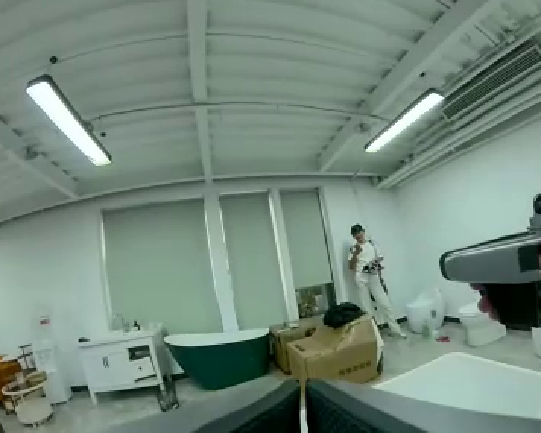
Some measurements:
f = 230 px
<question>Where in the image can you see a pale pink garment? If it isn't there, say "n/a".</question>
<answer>n/a</answer>
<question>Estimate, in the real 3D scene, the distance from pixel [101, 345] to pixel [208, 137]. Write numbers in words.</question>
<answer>Two hundred seventy-three centimetres.</answer>
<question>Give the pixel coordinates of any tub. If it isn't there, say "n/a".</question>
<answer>[476, 382]</answer>
